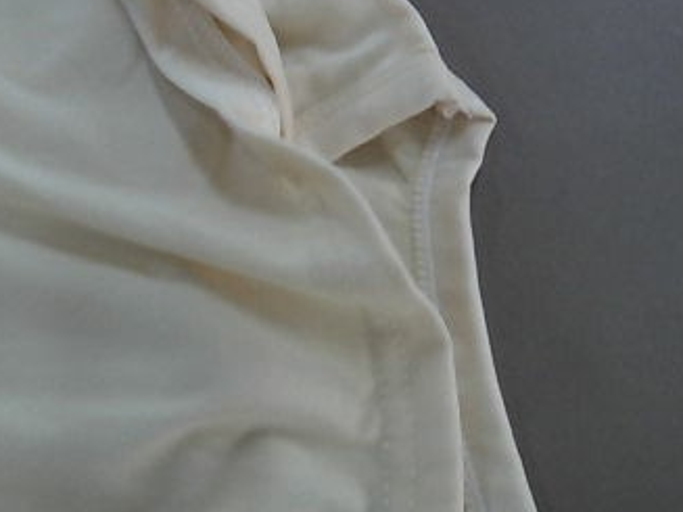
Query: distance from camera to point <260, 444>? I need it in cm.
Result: Maybe 24.0 cm.
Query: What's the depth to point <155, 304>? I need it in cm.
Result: It's 25.1 cm away.
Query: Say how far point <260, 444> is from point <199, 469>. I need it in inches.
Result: About 0.6 in, straight-line.
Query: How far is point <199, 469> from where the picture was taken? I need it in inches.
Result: Looks like 9.4 in.
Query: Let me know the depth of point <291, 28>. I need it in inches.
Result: It's 11.3 in away.
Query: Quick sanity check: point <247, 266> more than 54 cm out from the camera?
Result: no
